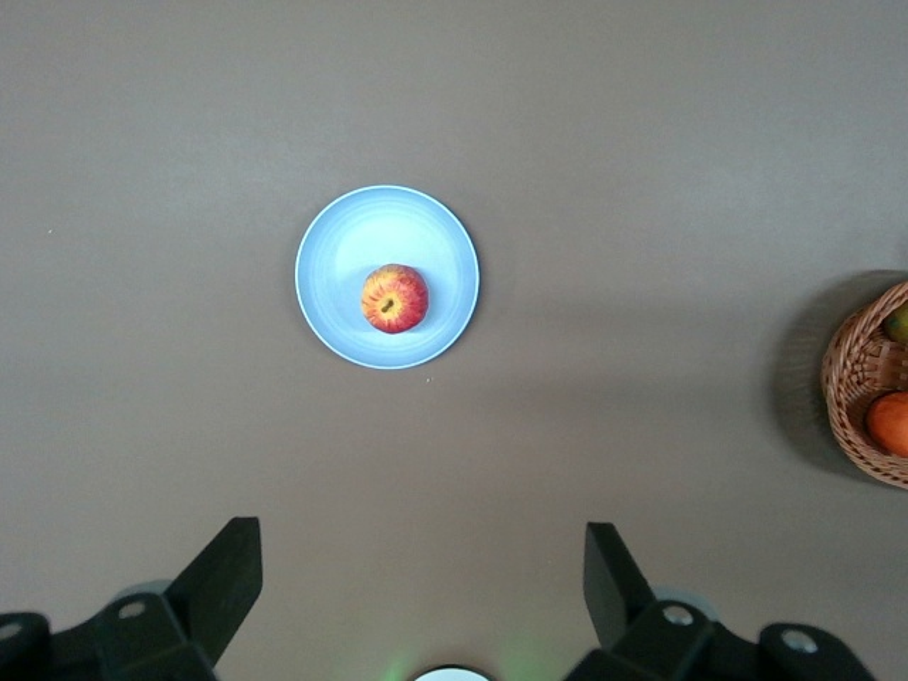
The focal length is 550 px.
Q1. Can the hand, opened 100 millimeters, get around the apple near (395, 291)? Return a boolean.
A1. true

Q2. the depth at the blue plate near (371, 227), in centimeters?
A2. approximately 60.3 centimeters

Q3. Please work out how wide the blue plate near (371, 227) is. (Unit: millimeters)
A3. approximately 198 millimeters

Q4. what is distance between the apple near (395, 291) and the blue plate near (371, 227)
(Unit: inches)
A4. approximately 3.6 inches

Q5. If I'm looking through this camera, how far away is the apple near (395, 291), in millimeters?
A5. approximately 560 millimeters

